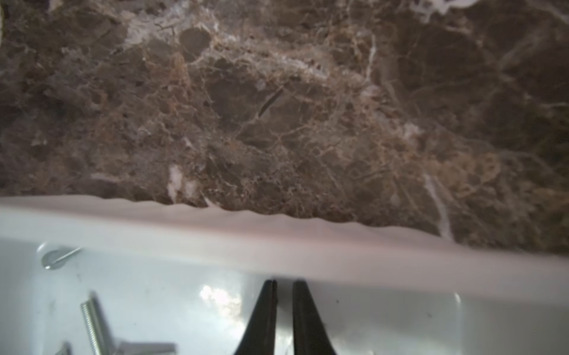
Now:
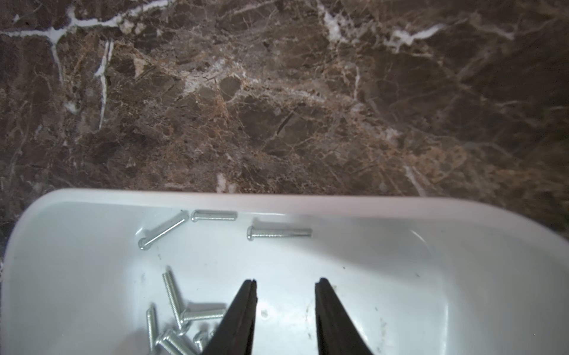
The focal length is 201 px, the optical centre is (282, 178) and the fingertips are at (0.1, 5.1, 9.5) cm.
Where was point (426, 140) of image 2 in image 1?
[453, 143]
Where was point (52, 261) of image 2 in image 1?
out of view
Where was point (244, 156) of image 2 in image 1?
[211, 144]
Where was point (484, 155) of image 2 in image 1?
[522, 168]
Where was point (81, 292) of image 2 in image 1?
out of view
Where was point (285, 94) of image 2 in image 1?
[273, 62]
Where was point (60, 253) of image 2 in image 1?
out of view
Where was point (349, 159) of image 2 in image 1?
[354, 159]
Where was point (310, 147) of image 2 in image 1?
[303, 139]
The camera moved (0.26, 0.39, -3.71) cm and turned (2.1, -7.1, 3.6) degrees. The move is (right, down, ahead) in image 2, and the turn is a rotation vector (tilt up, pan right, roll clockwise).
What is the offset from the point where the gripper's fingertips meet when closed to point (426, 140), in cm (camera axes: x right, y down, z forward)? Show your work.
In image 1: (453, 143)
Lens distortion: small
Without the rotation = (453, 143) rotated by (-2.1, 7.1, -3.6) degrees = (497, 134)
Disparity in x = 497 − 426 = 71 px
Pixels from centre = 497 − 282 = 215 px
Depth = (focal length × move right − pixels from centre × move ahead) / disparity = (201 × 0.26 − 215 × (-3.71)) / 71 = (52.26 − (-797.65)) / 71 = 849.91 / 71 = 12.0 cm
Right of the camera ≈ 8.7 cm
Down from the camera ≈ -2.1 cm
Offset = (right, down, depth) − fingertips = (8.7, -2.1, 12.0) − (0.1, 5.1, 9.5) = (8.6, -7.2, 2.5) cm
Between the fingers? no
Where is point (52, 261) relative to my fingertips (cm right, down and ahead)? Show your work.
In image 1: out of view, so can't triangulate
Depth ≈ 11.0 cm
Right of the camera ≈ -12.7 cm
Down from the camera ≈ 4.3 cm
Offset = (right, down, depth) − fingertips = (-12.7, 4.3, 11.0) − (0.1, 5.1, 9.5) = (-12.8, -0.8, 1.5) cm
Between the fingers? no
